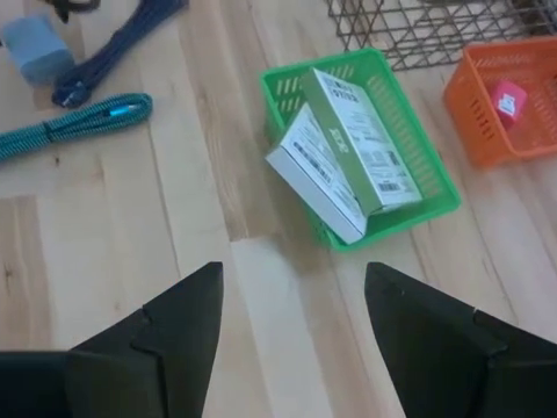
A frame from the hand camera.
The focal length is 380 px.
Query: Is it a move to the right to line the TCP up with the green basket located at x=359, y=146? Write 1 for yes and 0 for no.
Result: 1
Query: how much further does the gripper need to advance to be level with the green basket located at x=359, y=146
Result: 174 mm
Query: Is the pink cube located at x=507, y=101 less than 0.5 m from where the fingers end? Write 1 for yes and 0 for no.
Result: 1
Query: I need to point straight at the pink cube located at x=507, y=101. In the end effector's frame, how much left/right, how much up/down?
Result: right: 222 mm / up: 27 mm
